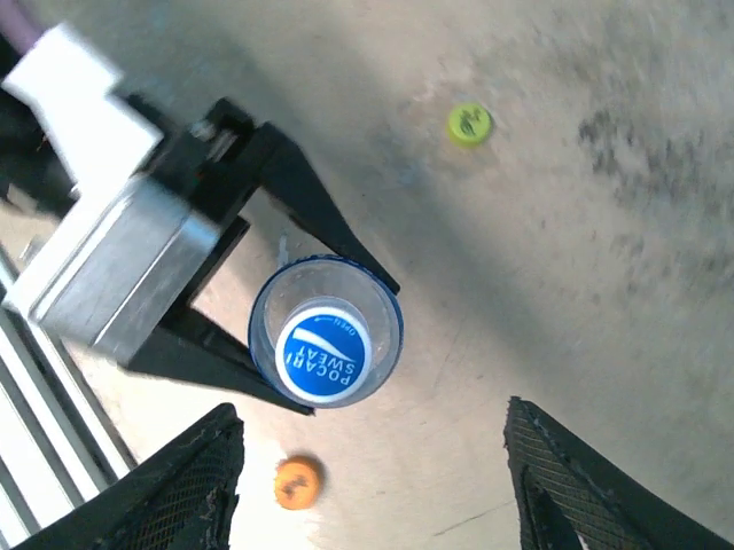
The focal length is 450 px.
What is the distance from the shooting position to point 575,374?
0.297 metres

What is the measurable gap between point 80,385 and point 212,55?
0.250 m

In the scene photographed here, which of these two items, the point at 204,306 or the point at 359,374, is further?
the point at 204,306

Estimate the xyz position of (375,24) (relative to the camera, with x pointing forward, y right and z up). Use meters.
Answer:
(0.338, 0.006, 0.188)

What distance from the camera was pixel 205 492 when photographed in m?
0.079

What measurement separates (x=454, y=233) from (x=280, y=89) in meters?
0.164

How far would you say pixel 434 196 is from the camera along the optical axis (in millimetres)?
316

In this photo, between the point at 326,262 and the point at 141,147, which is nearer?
the point at 141,147

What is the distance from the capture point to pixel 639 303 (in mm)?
305

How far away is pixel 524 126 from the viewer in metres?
0.326

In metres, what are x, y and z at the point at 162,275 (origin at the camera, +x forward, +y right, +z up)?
(0.105, -0.048, -0.001)

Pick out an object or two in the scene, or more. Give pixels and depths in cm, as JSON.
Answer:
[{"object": "orange cap", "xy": [296, 482], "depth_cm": 27.3}, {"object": "lime cap", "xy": [469, 122], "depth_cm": 31.4}, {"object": "blue cap", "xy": [322, 354], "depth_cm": 13.5}]

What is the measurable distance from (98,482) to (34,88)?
0.274 metres

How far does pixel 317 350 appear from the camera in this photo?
13.5 centimetres

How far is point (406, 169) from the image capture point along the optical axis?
31.9cm

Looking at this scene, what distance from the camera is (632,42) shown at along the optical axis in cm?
33.9

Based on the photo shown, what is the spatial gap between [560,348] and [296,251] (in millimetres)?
189

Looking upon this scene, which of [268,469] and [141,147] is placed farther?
[268,469]
